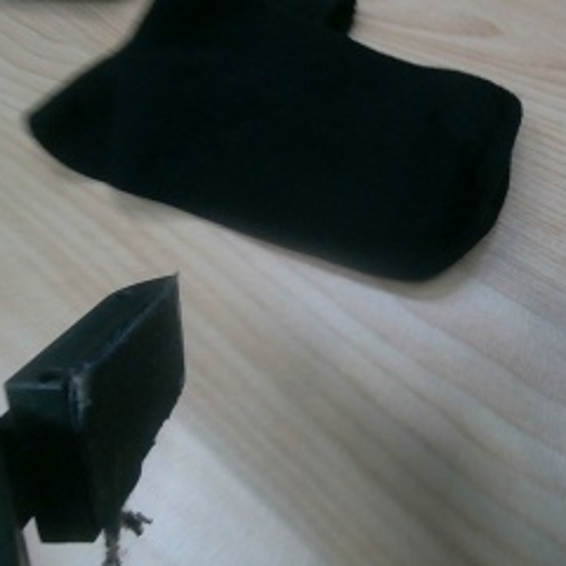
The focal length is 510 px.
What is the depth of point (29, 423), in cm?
6.3
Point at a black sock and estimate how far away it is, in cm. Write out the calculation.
Position in the image: (328, 147)
Endpoints: (113, 54), (505, 190)
Size in the image = √((505 − 113)² + (190 − 54)²) = 415 px
Actual size ≈ 14.8 cm
Distance from the camera = focal length × actual size ÷ size in the image = 510 × 14.8 ÷ 415 = 18.2 cm
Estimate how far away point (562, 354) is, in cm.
14.2
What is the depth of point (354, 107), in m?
0.176
